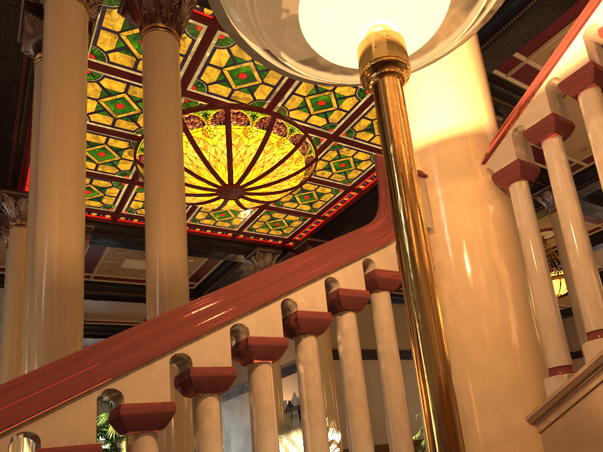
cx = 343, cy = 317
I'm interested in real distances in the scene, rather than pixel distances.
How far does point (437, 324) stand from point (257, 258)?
36.5ft

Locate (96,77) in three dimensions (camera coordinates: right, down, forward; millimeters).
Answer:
(-3156, -3041, 6506)

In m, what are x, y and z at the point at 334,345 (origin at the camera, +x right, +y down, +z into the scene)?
(-0.22, 0.87, 15.85)

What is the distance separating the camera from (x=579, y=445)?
129 cm

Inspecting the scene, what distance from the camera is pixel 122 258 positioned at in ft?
38.9

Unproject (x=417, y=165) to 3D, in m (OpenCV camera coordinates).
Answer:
(0.24, -0.49, 1.66)

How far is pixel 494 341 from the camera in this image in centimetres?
144

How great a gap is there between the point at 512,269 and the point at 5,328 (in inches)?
329

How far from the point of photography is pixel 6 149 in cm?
718

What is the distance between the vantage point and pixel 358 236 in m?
1.44

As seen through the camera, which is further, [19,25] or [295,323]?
[19,25]

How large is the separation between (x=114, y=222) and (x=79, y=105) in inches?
244

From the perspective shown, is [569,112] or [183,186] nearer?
[183,186]

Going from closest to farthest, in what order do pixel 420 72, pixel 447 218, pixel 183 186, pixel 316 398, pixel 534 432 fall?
pixel 316 398 → pixel 534 432 → pixel 447 218 → pixel 420 72 → pixel 183 186

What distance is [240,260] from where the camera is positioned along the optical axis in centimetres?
1209

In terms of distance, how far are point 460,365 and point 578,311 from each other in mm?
9325

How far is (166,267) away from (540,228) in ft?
37.4

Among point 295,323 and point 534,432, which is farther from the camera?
point 534,432

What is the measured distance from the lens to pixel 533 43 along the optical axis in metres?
6.94

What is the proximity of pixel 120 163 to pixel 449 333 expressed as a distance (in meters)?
8.26

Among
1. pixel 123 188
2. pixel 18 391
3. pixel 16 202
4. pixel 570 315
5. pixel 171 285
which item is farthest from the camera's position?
pixel 570 315

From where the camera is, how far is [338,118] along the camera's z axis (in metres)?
7.92

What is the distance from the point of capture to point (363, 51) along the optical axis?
83cm
